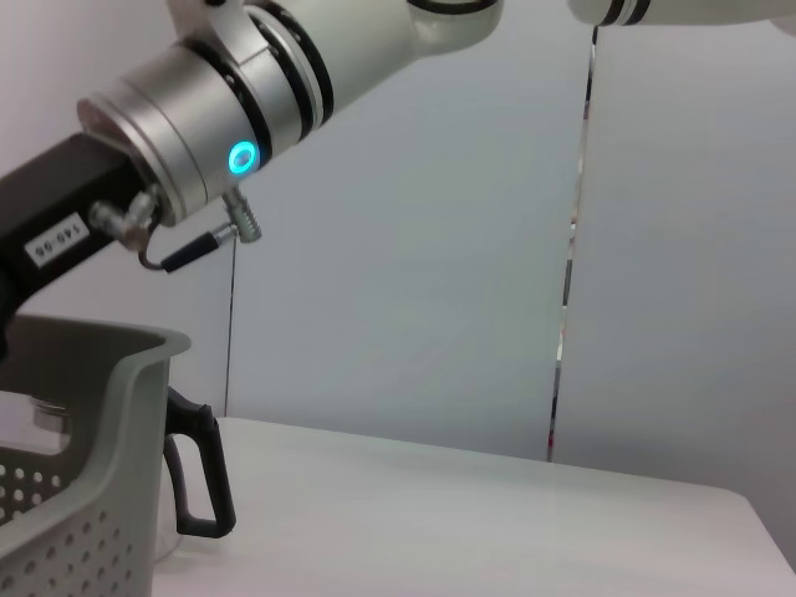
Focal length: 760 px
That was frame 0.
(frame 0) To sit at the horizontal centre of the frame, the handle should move right.
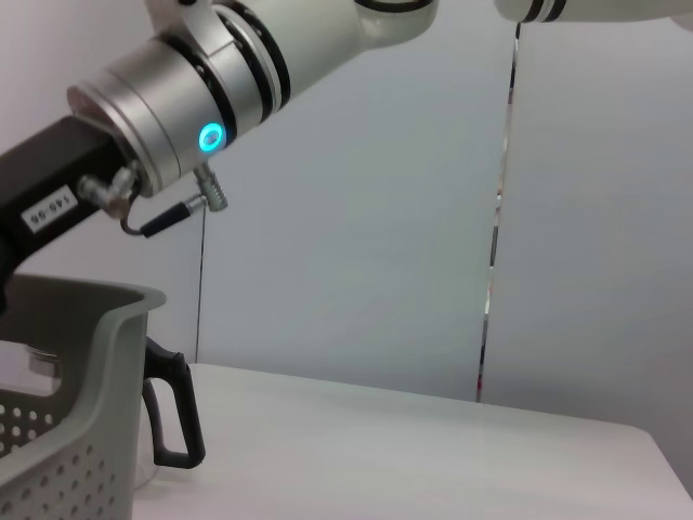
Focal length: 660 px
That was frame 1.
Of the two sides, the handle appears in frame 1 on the left.
